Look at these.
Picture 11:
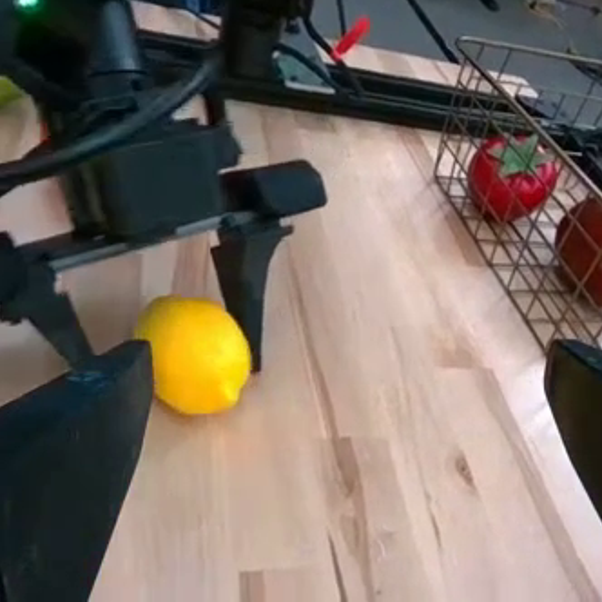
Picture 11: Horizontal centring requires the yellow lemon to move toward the right.
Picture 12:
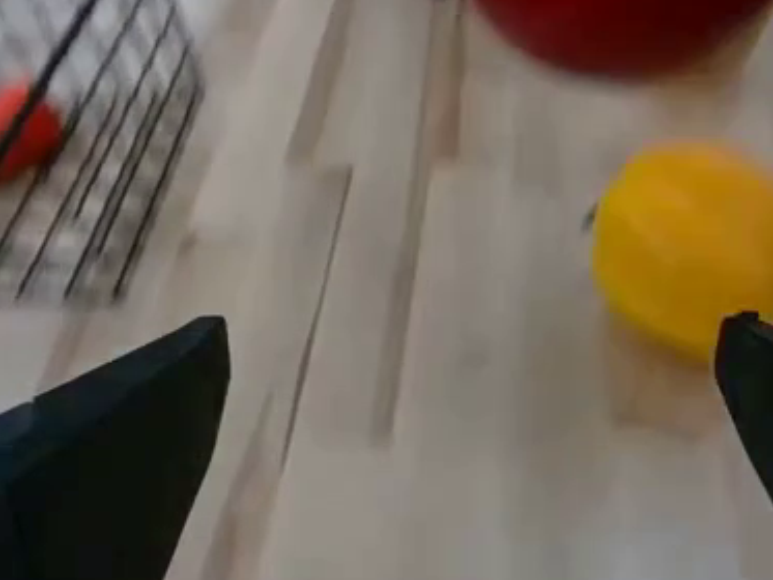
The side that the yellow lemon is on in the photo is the right.
